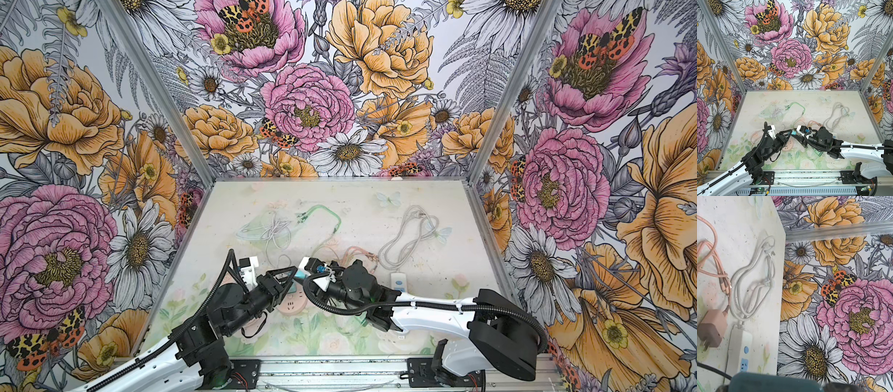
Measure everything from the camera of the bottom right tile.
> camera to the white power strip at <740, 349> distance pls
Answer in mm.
I'd estimate 405 millimetres.
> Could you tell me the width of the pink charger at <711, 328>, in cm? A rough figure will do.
4 centimetres wide.
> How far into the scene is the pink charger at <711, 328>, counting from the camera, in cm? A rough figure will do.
The depth is 32 centimetres.
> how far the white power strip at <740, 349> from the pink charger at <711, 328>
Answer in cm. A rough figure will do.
Roughly 11 centimetres in a straight line.
